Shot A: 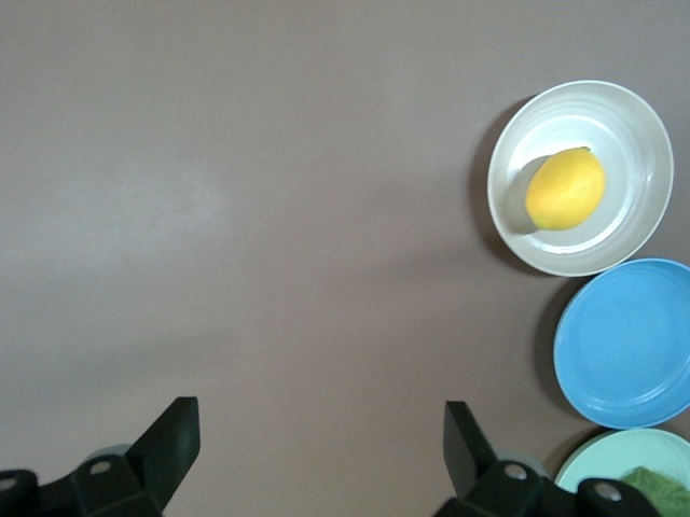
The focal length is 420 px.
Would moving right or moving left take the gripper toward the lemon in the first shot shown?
right
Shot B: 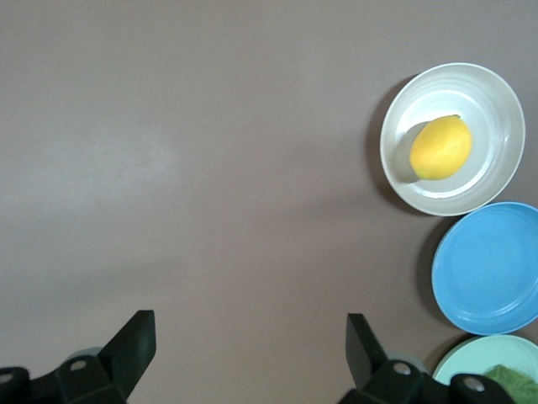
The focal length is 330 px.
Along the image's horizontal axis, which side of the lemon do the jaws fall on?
left
